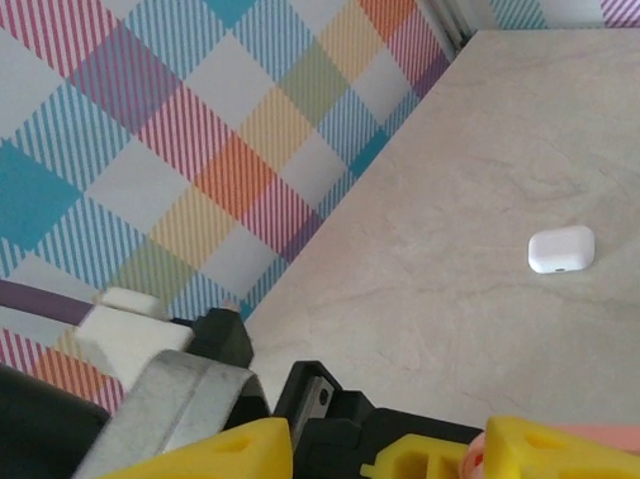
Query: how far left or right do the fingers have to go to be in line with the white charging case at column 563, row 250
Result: 16.7 cm to the right
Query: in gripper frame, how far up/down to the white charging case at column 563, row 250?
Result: 12.5 cm down
